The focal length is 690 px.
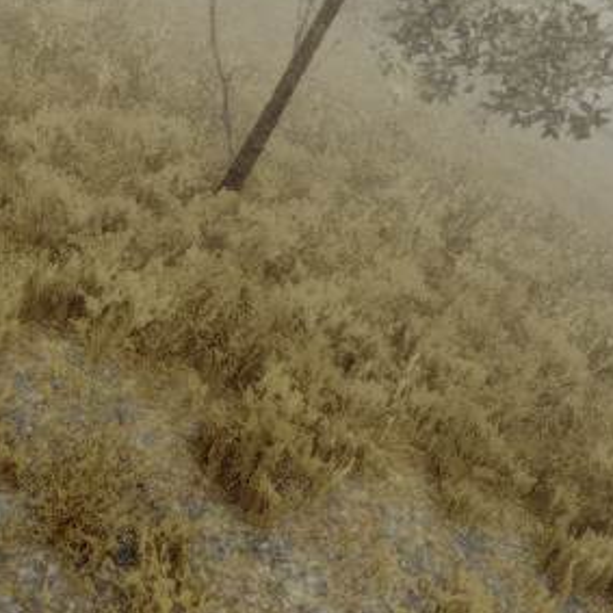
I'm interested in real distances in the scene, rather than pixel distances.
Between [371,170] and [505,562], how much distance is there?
231 inches

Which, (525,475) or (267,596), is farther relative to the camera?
(525,475)

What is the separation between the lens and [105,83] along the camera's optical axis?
286 inches

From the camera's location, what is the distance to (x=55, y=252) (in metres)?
5.23

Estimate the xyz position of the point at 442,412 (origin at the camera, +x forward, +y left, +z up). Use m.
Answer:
(5.51, -1.03, -0.79)

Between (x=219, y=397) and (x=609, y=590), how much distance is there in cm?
302

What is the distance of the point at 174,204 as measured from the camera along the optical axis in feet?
20.8

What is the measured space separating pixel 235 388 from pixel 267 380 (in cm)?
68

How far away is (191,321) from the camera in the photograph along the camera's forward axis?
15.0 feet

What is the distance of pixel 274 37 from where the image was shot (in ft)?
44.4

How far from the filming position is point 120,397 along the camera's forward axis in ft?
13.8

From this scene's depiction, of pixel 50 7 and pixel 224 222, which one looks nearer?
pixel 224 222

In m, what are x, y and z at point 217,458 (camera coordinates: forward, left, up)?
(3.93, 0.51, -0.83)

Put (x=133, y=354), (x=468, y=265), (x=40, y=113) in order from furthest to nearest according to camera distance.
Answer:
(x=468, y=265)
(x=40, y=113)
(x=133, y=354)

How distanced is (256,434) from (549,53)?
8.13m

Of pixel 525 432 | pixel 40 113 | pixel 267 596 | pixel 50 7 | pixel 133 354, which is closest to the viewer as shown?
pixel 267 596

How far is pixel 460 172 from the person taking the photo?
10877mm

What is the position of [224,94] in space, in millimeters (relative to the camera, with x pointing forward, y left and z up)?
(6594, 818, 2100)

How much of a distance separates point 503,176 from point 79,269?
32.2 ft

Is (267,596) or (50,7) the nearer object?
(267,596)

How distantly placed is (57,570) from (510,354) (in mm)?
5148

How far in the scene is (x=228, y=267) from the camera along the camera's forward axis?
226 inches

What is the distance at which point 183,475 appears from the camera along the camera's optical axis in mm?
3947
